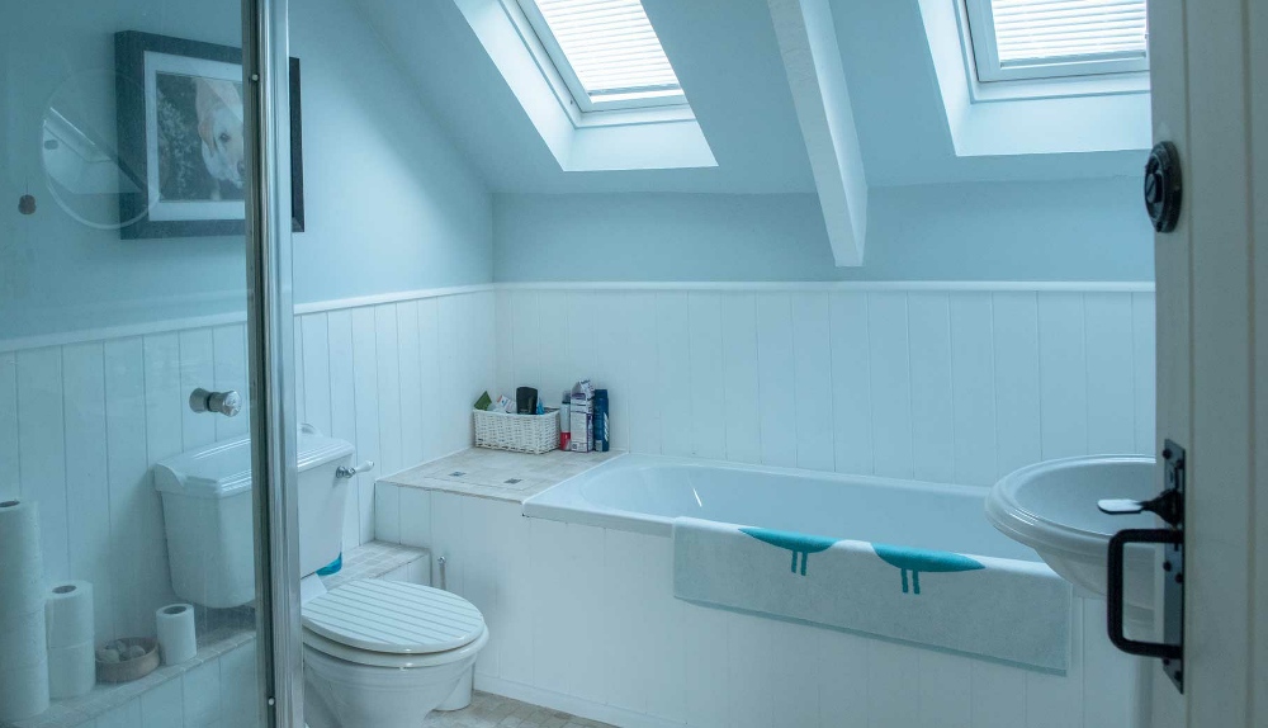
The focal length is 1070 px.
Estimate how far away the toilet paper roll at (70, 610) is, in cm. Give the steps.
Endpoints: (70, 581), (70, 647)
Actual size ≈ 9.8 cm
Size in the image = 647 − 581 = 66 px
Depth = focal length × actual size / size in the image = 1070 × 9.8 / 66 = 158.9 cm
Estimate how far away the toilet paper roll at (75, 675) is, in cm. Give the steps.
Endpoints: (72, 645), (72, 698)
Actual size ≈ 7.9 cm
Size in the image = 698 − 645 = 53 px
Depth = focal length × actual size / size in the image = 1070 × 7.9 / 53 = 159.5 cm
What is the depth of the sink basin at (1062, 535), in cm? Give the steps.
Endpoints: (992, 523), (1157, 524)
Actual size ≈ 26.4 cm
Size in the image = √((1157 − 992)² + (524 − 523)²) = 165 px
Depth = focal length × actual size / size in the image = 1070 × 26.4 / 165 = 171.2 cm
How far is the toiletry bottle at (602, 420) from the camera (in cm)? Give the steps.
Endpoints: (600, 388), (602, 451)
Actual size ≈ 21.7 cm
Size in the image = √((602 − 600)² + (451 − 388)²) = 63 px
Depth = focal length × actual size / size in the image = 1070 × 21.7 / 63 = 368.6 cm
